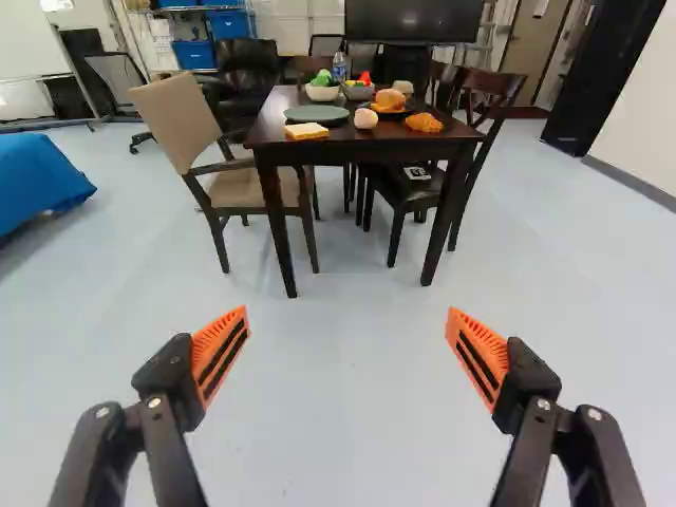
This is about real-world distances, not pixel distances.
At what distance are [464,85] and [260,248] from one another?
138.0 centimetres

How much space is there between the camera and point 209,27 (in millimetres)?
3375

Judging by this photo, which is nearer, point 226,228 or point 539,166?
point 226,228

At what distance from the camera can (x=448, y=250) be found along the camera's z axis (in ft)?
5.006

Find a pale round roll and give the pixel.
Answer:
(367, 118)

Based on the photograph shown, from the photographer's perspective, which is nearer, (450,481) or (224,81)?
(450,481)

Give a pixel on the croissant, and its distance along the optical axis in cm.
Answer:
(425,124), 82.5 cm

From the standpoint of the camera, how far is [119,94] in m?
2.393

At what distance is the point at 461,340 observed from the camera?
16.0 cm

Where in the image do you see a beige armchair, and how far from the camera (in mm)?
(248, 189), 1110 mm

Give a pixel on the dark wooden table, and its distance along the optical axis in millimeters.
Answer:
[349,151], 797 millimeters

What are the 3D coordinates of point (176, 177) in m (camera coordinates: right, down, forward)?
(-1.529, -0.760, 2.225)

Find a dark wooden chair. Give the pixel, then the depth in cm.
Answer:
[423,192], 116.1 cm

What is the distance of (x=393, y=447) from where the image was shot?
0.801 meters

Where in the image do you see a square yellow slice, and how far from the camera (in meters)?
(307, 131), 0.767 meters

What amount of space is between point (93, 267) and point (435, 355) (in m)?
1.842

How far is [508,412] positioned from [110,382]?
1306 millimetres

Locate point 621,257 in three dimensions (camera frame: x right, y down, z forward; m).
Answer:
(1.716, -0.035, 1.527)

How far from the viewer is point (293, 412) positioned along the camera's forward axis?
86.2cm

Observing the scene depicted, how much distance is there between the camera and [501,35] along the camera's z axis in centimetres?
386.1

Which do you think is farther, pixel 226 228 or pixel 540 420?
pixel 226 228

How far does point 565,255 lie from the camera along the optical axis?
1.534 metres

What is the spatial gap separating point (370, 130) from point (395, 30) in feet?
11.348
